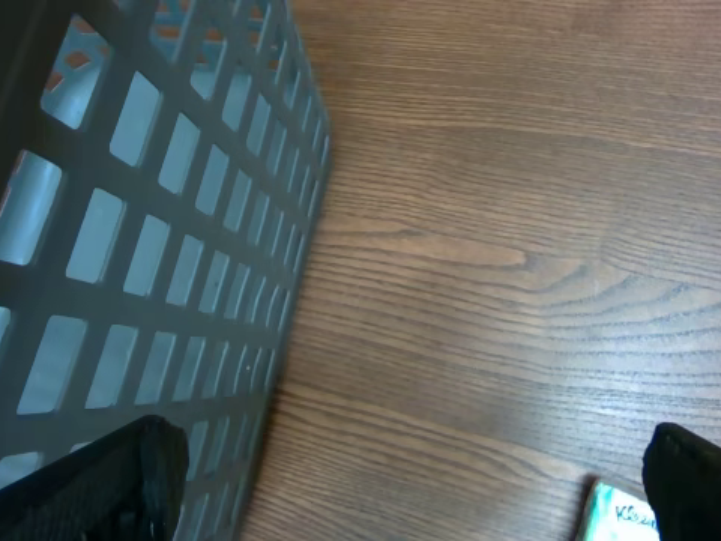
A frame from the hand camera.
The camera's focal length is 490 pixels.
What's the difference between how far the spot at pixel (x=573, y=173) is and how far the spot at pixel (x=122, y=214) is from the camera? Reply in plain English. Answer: The spot at pixel (x=573, y=173) is farther by 162 mm.
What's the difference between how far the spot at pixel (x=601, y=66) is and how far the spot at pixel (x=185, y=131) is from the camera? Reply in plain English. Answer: The spot at pixel (x=601, y=66) is farther by 148 mm.
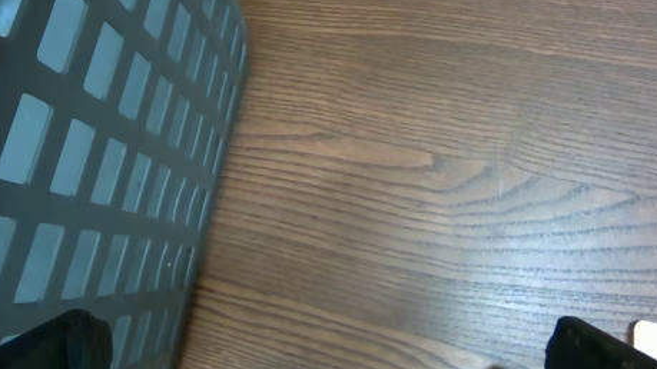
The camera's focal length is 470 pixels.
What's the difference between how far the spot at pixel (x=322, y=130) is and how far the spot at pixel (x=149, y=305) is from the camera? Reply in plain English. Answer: The spot at pixel (x=322, y=130) is farther by 90 mm.
